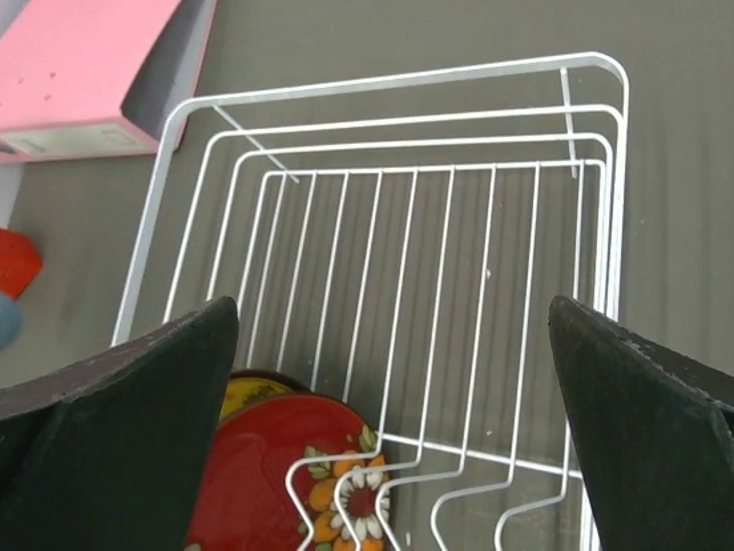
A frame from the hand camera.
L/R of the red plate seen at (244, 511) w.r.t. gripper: Left.
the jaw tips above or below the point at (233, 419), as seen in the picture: Above.
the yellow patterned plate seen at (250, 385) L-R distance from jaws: Left by 4 inches.
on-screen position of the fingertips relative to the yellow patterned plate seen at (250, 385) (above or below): Above.
